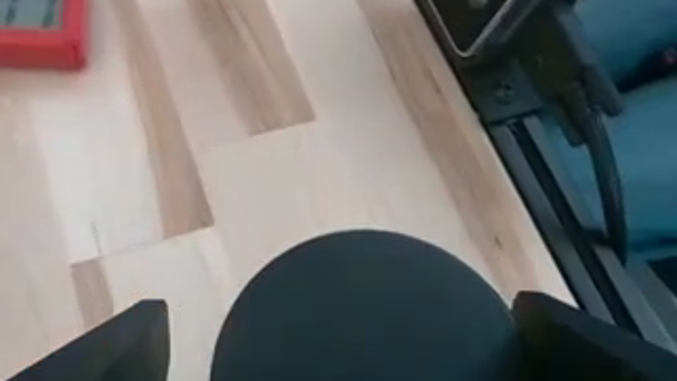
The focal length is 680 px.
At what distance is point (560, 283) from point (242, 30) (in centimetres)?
13.5

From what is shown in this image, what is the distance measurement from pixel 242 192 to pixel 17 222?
0.219 feet

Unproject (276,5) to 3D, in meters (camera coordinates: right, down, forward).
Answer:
(-0.023, -0.066, 0.245)

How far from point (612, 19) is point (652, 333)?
17.42 inches

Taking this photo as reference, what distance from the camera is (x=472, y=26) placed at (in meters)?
0.227

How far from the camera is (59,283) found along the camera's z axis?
0.613 ft

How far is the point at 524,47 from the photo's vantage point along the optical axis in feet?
0.725

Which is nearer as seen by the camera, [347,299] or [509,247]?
[347,299]

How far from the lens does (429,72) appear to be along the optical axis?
24.5 cm

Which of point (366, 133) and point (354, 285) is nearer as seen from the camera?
point (354, 285)

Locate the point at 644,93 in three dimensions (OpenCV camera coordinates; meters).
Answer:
(0.254, -0.081, 0.589)

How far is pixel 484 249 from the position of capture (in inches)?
8.64

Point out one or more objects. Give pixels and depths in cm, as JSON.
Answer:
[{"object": "black disc", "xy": [371, 371], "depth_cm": 9.4}]

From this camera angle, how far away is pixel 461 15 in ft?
0.758

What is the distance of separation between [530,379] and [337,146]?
13.5cm

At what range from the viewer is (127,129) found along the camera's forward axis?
21.2 cm

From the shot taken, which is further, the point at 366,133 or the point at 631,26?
the point at 631,26

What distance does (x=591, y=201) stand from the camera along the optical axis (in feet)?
0.761
